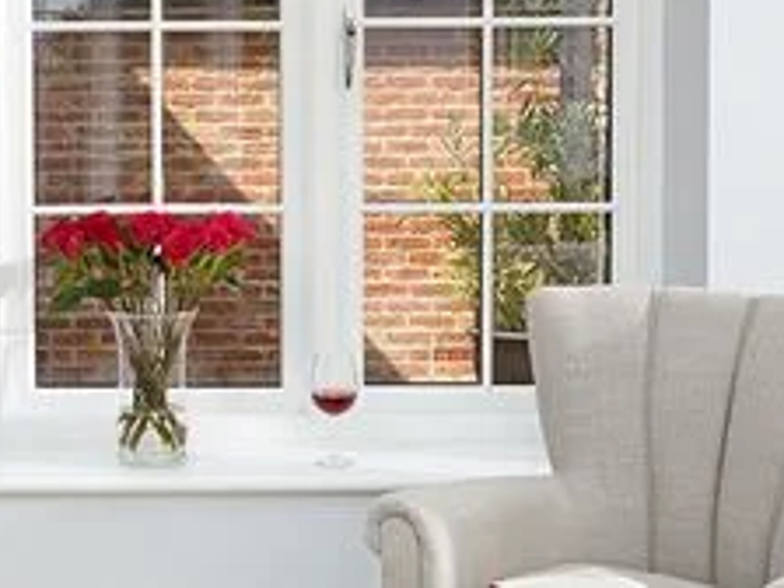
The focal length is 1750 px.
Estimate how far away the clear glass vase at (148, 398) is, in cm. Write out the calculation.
Edges: (151, 313), (154, 466)
True span ≈ 31.7 cm
Apparent span = √((154 - 151)² + (466 - 313)²) = 153 px
Depth = focal length · true span / apparent span = 1750 · 31.7 / 153 = 362.6 cm
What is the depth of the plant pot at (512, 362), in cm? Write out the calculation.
Edges: (512, 332), (512, 386)
True span ≈ 11.8 cm
Apparent span = 386 - 332 = 54 px
Depth = focal length · true span / apparent span = 1750 · 11.8 / 54 = 382.4 cm
